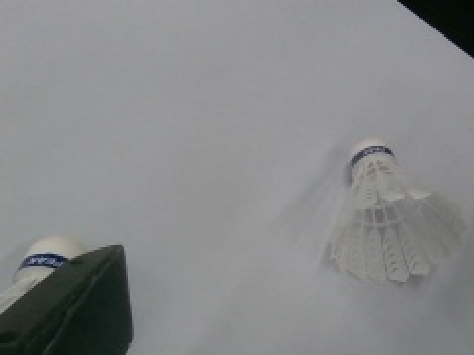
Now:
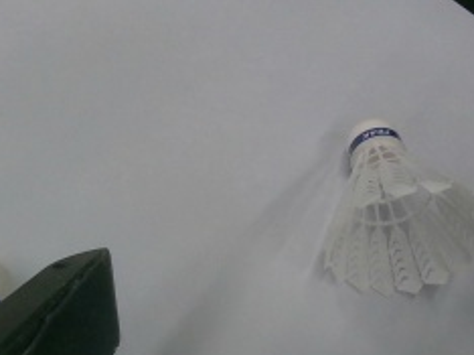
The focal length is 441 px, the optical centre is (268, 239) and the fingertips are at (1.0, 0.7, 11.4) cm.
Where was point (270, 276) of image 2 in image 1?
[286, 265]
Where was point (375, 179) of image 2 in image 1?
[372, 188]
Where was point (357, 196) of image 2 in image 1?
[358, 201]
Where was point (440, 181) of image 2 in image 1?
[424, 190]
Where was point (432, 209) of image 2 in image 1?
[418, 214]
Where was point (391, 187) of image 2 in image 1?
[385, 194]
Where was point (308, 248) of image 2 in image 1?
[317, 242]
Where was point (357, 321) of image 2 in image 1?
[356, 303]
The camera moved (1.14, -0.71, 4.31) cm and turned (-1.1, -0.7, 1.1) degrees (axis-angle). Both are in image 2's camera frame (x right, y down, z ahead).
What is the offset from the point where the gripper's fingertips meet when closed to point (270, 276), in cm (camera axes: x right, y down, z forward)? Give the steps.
Match in image 1: (286, 265)
Lens distortion: small
With the camera's turn undone = (286, 265) rotated by (1.1, 0.7, -1.1) degrees = (292, 256)
Shift in x = 292 - 270 = 22 px
Pixels from centre = 292 - 268 = 24 px
Depth = (focal length * move right - pixels from centre * move ahead) / shift = (441 * 1.14 - 24 * 4.31) / 22 = (502.74 - 103.44) / 22 = 399.3 / 22 = 18.2 cm
Right of the camera = (x - centre x) * depth / focal length = (270 - 268) * 18.2 / 441 = 0.1 cm
Down from the camera = (y - centre y) * depth / focal length = (276 - 239) * 18.2 / 441 = 1.5 cm
Offset = (right, down, depth) - fingertips = (0.1, 1.5, 18.2) - (1.0, 0.7, 11.4) = (-0.9, 0.8, 6.8) cm
Is that point where the fingertips would close? no
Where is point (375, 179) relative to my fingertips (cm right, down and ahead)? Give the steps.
Match in image 1: (372, 188)
Lens distortion: small
With the camera's turn undone = (372, 188) rotated by (1.1, 0.7, -1.1) degrees = (377, 177)
Shift in x = 377 - 375 = 2 px, too small to triangulate
Depth by eye ≈ 17.9 cm
Right of the camera = (x - centre x) * depth / focal length = (375 - 268) * 17.9 / 441 = 4.3 cm
Down from the camera = (y - centre y) * depth / focal length = (179 - 239) * 17.9 / 441 = -2.4 cm
Offset = (right, down, depth) - fingertips = (4.3, -2.4, 17.9) - (1.0, 0.7, 11.4) = (3.3, -3.1, 6.5) cm
Is that point where the fingertips would close? no
